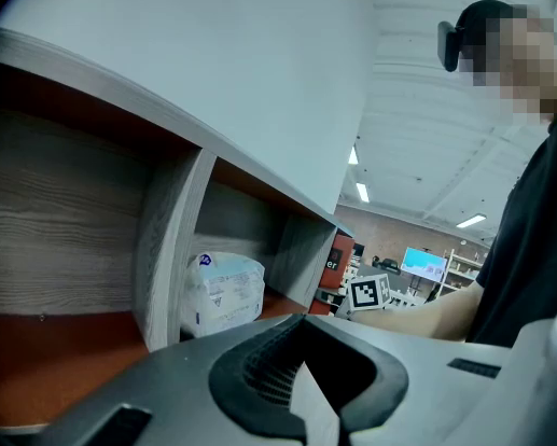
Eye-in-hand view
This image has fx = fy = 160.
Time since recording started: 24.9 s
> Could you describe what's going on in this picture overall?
A gripper is in front of a wood-grain shelving unit with reddish-brown shelf bases, and a white plastic-wrapped packet sits in one compartment. On the right, a person in a dark top and cap stands with an arm reaching towards a black-and-white square marker. Behind them is a large room with ceiling lights, a lit screen and more shelving.
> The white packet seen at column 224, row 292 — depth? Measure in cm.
~20.8 centimeters
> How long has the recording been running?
24.9 seconds
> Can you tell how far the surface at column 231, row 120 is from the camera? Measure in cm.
~22.8 centimeters
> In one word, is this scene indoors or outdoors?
Indoors
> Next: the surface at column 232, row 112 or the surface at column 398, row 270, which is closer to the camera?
The surface at column 232, row 112
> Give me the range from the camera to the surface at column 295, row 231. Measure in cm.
~40.1 centimeters
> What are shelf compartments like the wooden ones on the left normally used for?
Storing or displaying things
